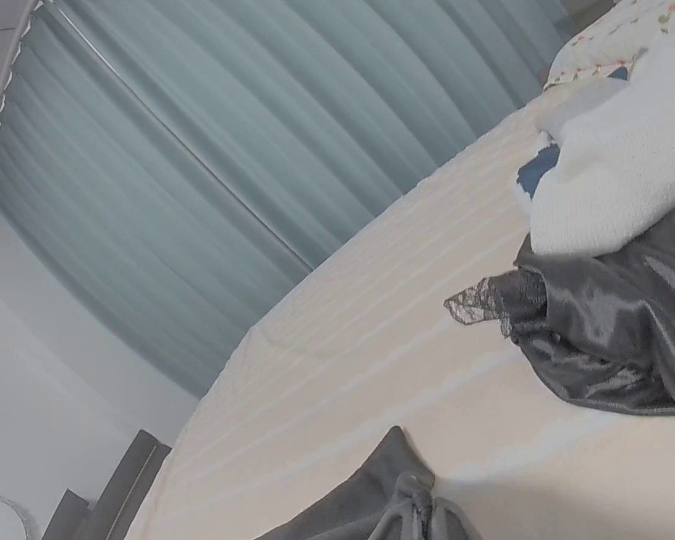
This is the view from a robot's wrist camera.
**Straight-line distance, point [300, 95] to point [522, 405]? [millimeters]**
About 1504 millimeters.

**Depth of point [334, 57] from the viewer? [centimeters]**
127.5 centimeters, roughly.

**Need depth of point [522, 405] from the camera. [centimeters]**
Depth: 14.9 centimeters.

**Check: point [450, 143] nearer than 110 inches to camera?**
Yes.

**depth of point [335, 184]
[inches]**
Estimated at 59.1 inches.

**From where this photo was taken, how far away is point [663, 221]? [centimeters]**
11.0 centimeters, roughly.

